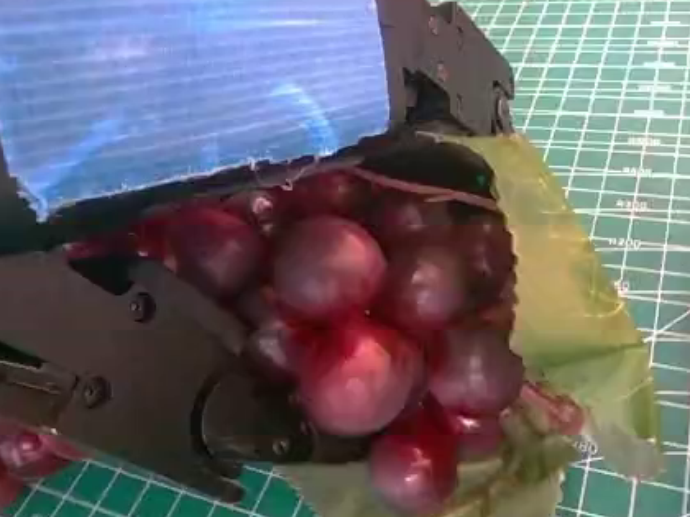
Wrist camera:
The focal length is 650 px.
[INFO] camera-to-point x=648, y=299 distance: 16 cm
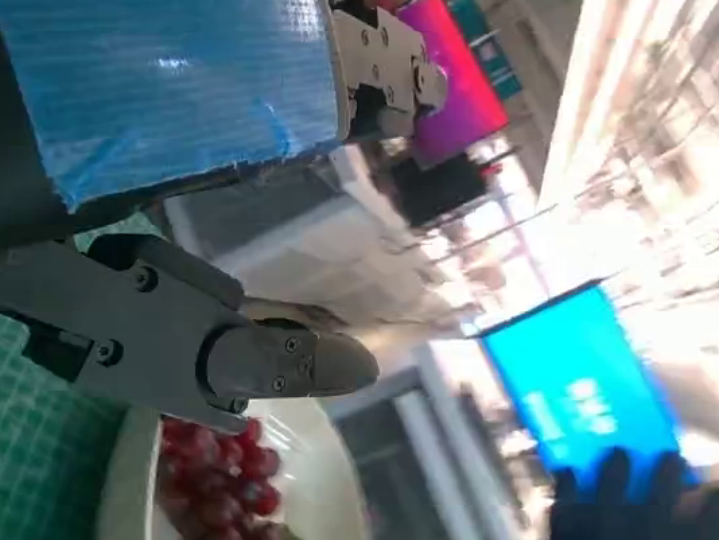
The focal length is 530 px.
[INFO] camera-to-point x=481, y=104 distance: 206 cm
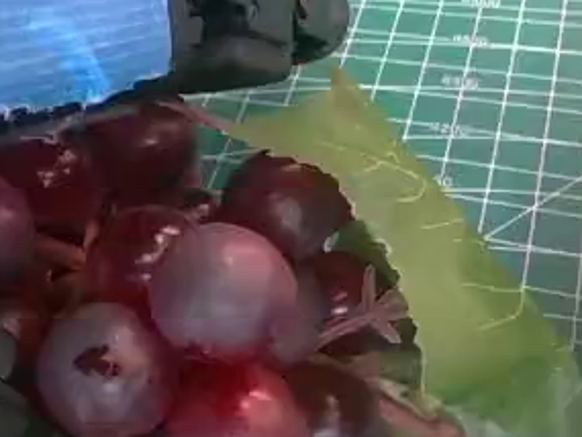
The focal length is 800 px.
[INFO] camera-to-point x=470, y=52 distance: 21 cm
